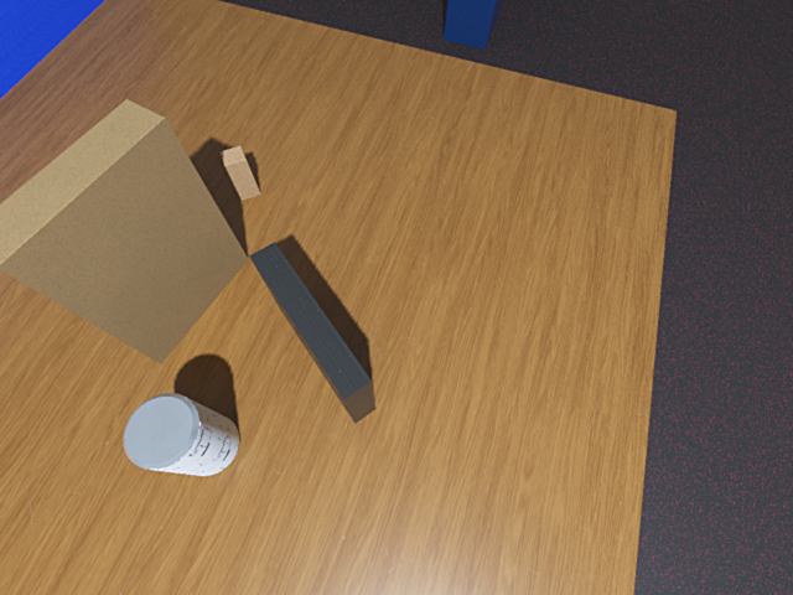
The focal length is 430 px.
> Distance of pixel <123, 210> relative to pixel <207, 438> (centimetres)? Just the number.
22.0
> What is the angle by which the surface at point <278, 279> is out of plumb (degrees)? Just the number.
90
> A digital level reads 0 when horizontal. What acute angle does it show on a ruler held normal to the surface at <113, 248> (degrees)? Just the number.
0
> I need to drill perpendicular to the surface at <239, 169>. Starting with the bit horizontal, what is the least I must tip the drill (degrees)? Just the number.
1
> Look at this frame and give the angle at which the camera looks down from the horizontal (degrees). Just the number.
65
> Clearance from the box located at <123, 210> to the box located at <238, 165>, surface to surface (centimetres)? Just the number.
8.0
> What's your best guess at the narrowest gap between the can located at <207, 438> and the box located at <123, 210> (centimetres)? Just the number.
9.0
